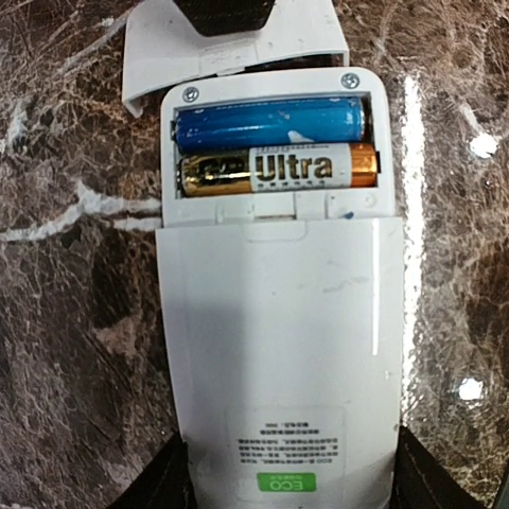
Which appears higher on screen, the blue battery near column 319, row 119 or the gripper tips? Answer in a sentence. In the image, the blue battery near column 319, row 119 appears higher than the gripper tips.
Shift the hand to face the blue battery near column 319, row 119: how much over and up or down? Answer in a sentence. The horizontal and vertical correction to target the blue battery is 0.5 cm to the right and 8.4 cm up.
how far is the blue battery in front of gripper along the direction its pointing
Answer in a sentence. The gripper's remaining advance to be level with the blue battery is 1.5 cm.
